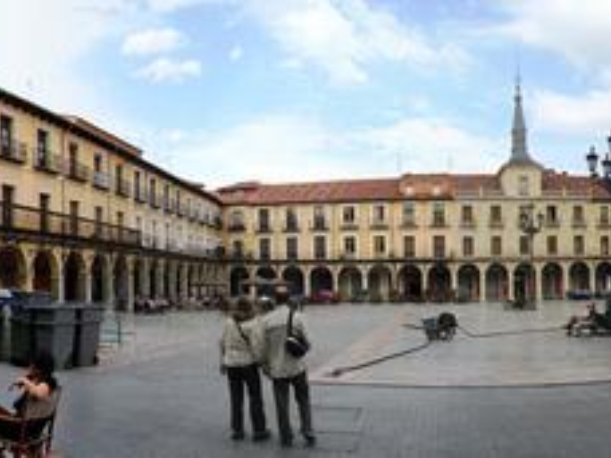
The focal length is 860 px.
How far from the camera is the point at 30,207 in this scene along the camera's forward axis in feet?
101

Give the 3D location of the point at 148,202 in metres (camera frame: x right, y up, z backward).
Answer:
(-7.94, 1.40, -46.53)

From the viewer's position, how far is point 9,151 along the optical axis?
3024 centimetres

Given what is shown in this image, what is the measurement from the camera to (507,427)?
26.5 ft

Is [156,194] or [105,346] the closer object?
[105,346]

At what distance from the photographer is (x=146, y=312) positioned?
3732 cm

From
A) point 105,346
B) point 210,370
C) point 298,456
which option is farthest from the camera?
point 105,346

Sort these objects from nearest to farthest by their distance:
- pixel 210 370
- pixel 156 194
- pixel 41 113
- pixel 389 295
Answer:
1. pixel 210 370
2. pixel 41 113
3. pixel 156 194
4. pixel 389 295

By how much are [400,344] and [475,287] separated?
169 ft

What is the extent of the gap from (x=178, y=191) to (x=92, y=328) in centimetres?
4010

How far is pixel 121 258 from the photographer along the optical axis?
136ft

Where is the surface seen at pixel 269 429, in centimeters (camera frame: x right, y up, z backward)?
(-31, -188, -817)

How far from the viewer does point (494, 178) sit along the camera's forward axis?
228ft

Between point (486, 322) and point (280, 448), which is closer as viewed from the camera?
point (280, 448)

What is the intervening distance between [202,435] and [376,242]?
5913 centimetres

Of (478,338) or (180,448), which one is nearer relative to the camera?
(180,448)

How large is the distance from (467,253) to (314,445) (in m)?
60.3

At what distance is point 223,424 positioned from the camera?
8.49 metres

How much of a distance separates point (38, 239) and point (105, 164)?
32.3 feet

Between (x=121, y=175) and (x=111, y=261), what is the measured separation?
541 centimetres

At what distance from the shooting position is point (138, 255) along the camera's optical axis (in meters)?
43.7

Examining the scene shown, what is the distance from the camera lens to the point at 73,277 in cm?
4005

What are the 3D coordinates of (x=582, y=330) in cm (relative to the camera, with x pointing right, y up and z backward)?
(669, -246, -1999)
